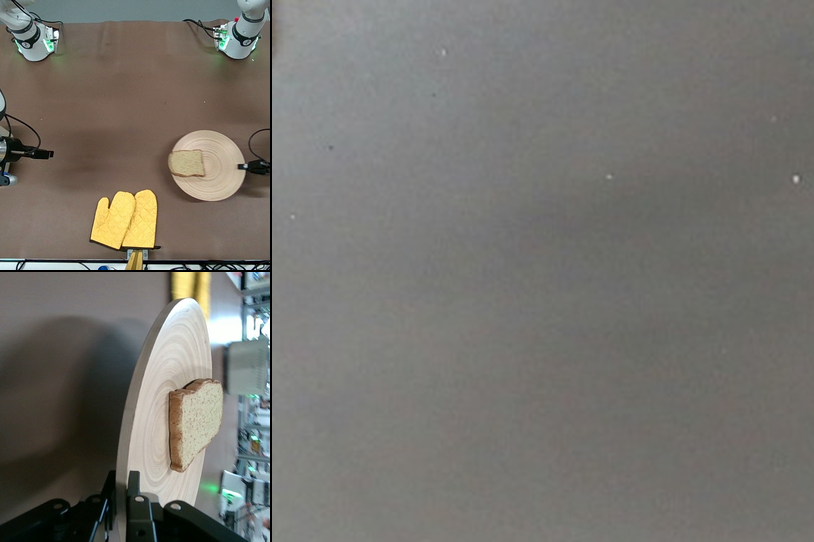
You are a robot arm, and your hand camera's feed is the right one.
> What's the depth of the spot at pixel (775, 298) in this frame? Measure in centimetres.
38.6 centimetres
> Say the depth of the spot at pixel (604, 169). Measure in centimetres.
39.7 centimetres
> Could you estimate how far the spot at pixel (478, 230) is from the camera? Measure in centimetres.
43.4 centimetres
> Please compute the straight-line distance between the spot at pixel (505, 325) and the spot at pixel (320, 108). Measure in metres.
0.128 metres
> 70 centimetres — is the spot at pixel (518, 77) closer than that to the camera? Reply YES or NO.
YES
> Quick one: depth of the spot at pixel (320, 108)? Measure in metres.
0.444 metres
